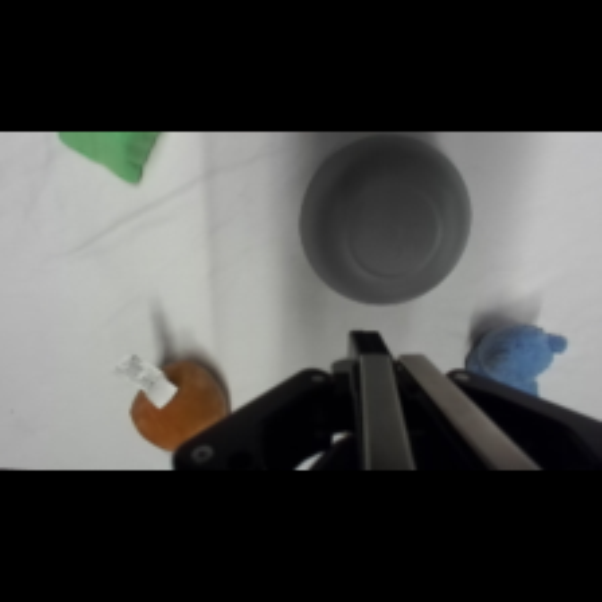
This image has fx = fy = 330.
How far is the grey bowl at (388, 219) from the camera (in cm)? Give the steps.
Actual size ≈ 16.0 cm
Opposite edges: (299, 221), (468, 221)
Size in the image = 468 - 299 = 169 px
Depth = focal length × actual size / size in the image = 330 × 16.0 / 169 = 31.2 cm
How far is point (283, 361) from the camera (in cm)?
40.5
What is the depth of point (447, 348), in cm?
39.1
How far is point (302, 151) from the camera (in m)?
0.329
